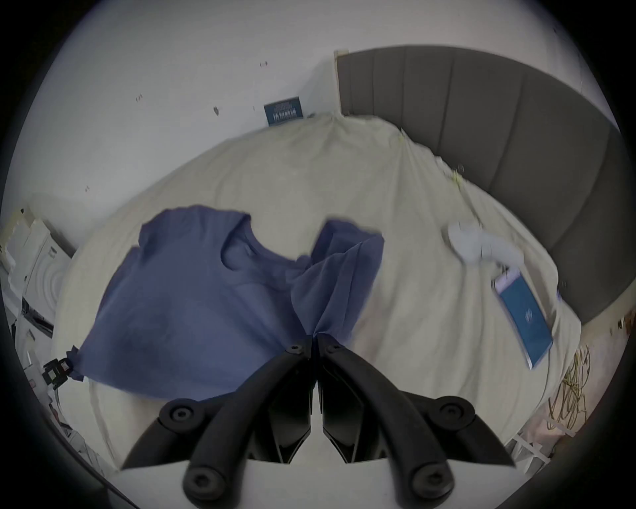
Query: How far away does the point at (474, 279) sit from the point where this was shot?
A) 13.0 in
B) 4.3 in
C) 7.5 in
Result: C
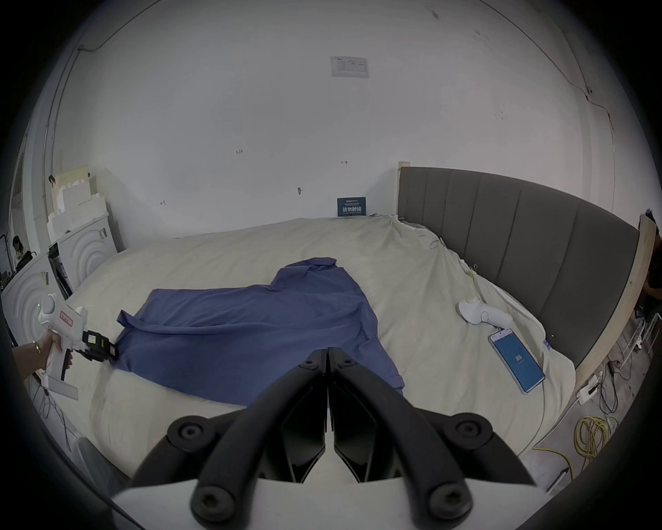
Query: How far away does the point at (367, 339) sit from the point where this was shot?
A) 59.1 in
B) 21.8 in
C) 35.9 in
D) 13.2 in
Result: D
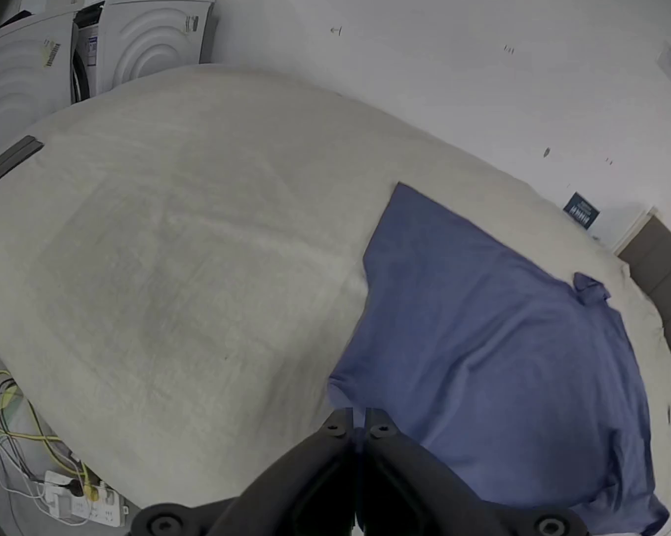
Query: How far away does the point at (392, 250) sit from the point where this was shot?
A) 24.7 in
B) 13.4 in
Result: B
